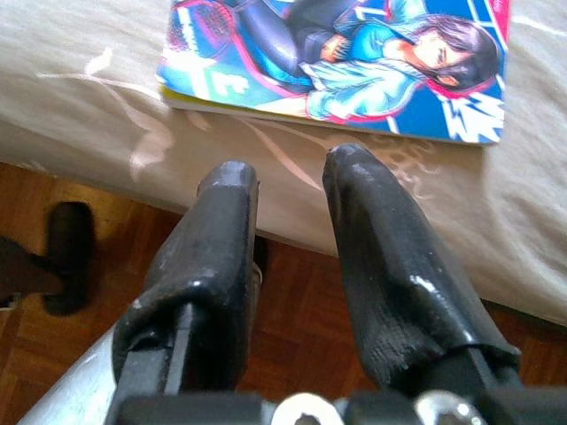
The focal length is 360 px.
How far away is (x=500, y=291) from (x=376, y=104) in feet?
0.489

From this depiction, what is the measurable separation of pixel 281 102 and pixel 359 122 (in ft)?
0.155

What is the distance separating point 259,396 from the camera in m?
0.054

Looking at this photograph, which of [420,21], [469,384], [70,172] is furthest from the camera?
[70,172]

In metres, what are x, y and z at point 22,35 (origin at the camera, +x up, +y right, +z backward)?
(0.108, -0.160, -0.218)

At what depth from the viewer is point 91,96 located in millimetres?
220

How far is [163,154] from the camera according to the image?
0.751 feet

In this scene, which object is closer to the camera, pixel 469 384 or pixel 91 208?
pixel 469 384

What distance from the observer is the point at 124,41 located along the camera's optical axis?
214mm

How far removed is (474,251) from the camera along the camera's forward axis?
21.7 centimetres

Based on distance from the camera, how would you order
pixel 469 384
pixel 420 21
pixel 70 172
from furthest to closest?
pixel 70 172
pixel 420 21
pixel 469 384

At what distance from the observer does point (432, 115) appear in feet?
0.674

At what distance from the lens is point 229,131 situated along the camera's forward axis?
0.214 metres

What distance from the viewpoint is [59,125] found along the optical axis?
0.766 feet

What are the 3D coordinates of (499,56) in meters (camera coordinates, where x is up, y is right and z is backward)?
(0.090, 0.128, -0.204)

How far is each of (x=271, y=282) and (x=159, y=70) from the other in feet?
1.795

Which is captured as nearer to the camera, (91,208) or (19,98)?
(19,98)

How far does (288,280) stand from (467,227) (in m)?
0.515

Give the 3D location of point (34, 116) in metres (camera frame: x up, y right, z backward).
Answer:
(0.062, -0.163, -0.234)

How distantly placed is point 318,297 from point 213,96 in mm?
559

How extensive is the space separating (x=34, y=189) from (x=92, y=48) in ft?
2.042

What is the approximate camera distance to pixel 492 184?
207 mm

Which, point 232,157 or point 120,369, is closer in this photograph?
point 120,369
